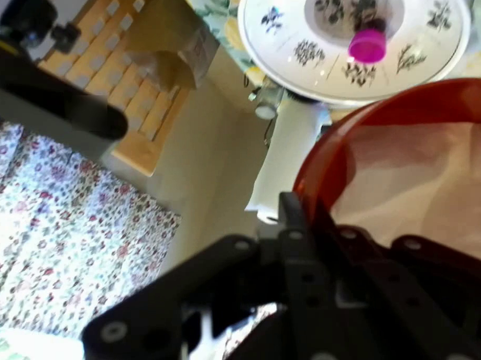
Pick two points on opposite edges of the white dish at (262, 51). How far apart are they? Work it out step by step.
Real span ≈ 33.8 cm
Opposite edges: (244, 45), (466, 45)
Span in pixels = 466 - 244 = 222 px
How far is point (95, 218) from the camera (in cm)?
177.6
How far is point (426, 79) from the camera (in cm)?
63.5
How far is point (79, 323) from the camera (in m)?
1.740
